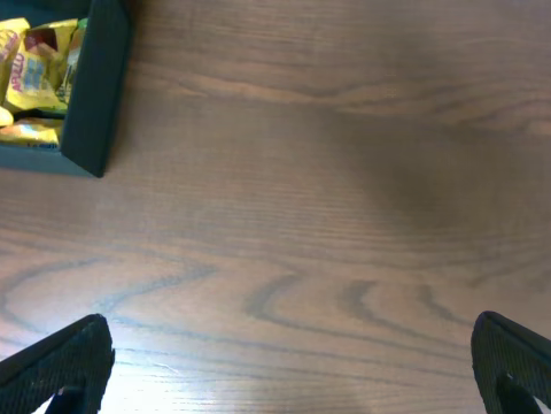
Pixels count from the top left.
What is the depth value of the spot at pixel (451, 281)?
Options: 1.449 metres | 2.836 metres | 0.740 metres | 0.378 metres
0.378 metres
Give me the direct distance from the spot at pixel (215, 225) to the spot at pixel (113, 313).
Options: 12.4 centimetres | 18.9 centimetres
12.4 centimetres
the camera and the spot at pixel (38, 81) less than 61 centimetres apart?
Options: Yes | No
Yes
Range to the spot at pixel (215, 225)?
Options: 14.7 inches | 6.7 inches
14.7 inches
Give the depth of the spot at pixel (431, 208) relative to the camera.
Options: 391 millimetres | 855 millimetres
391 millimetres
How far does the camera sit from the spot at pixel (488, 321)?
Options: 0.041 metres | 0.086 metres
0.086 metres
